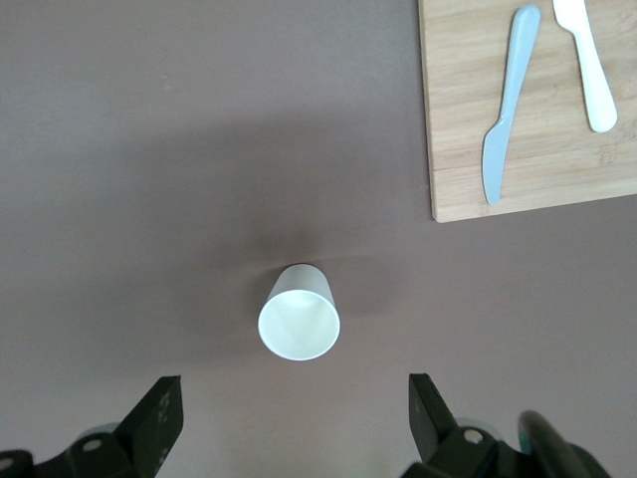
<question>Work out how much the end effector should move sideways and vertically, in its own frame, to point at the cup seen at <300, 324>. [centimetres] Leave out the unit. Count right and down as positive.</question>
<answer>[-0.9, 5.5]</answer>
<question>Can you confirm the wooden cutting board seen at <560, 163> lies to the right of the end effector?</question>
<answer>yes</answer>
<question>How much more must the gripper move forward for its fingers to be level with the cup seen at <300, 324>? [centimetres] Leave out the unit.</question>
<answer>23.6</answer>
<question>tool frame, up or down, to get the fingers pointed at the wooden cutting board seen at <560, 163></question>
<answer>up</answer>
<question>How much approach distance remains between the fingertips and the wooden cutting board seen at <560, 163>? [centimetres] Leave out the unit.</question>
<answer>22.5</answer>
